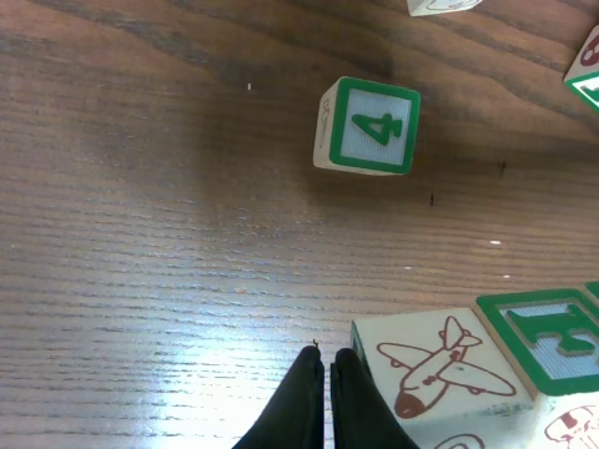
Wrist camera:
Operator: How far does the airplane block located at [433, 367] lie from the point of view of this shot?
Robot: 8.3 cm.
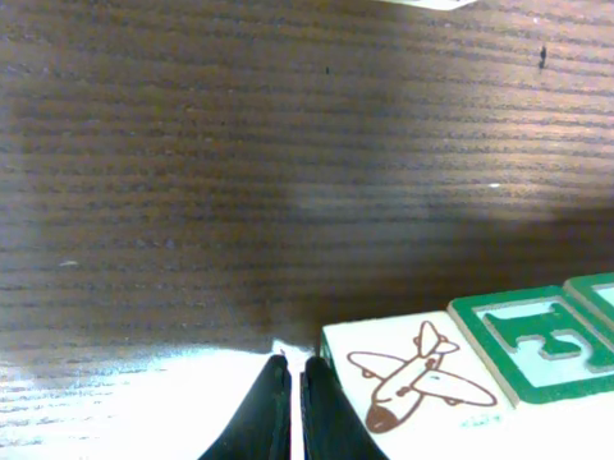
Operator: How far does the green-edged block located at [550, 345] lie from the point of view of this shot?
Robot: 8.7 cm.
